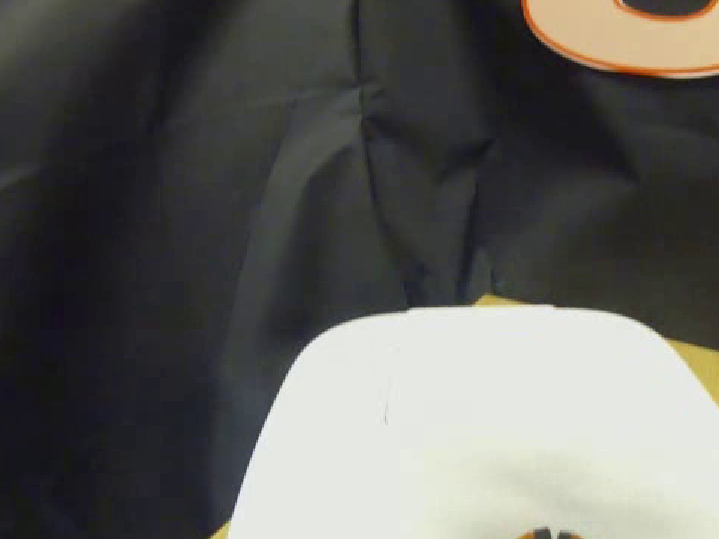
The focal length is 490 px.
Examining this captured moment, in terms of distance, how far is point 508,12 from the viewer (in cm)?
49.7

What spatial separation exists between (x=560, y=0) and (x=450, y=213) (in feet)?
1.19

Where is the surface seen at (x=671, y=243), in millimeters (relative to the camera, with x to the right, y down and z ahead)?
(340, -46, 452)

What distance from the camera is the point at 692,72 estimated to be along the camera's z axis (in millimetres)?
342

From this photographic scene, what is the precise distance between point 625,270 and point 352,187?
0.40 m

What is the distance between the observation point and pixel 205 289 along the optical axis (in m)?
0.64

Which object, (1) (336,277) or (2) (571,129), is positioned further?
(1) (336,277)

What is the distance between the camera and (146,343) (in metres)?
0.61

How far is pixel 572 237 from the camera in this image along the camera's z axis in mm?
549

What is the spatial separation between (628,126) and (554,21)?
163 mm

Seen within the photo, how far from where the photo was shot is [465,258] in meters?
0.69

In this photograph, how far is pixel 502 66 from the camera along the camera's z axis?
21.23 inches

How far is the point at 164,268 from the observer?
0.61 meters

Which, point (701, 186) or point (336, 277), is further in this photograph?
point (336, 277)

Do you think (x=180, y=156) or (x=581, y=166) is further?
(x=180, y=156)

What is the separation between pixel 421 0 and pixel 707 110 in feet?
1.40

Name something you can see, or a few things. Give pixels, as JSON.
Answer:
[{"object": "closed white rice cooker", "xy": [499, 475]}]

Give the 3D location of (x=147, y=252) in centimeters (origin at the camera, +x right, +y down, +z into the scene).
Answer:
(-28.4, -3.7, 59.1)
